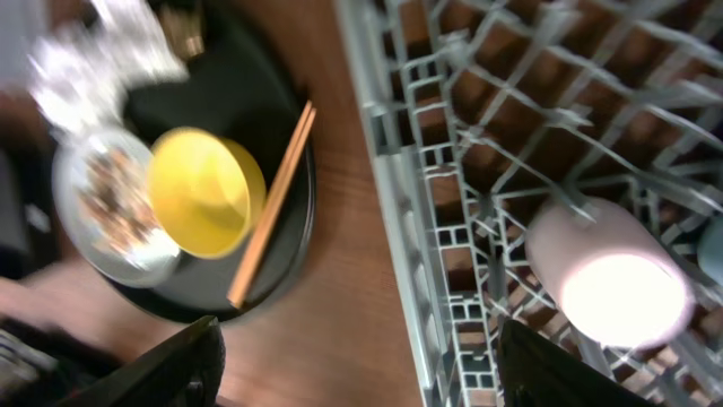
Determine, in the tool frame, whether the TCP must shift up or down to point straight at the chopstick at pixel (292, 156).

down

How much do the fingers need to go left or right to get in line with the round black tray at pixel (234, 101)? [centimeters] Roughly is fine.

left 12 cm

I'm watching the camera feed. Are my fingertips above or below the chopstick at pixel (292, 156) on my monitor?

below

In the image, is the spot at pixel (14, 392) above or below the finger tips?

below

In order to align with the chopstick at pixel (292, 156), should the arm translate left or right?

left

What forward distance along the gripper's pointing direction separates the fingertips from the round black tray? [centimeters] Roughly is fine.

29 cm

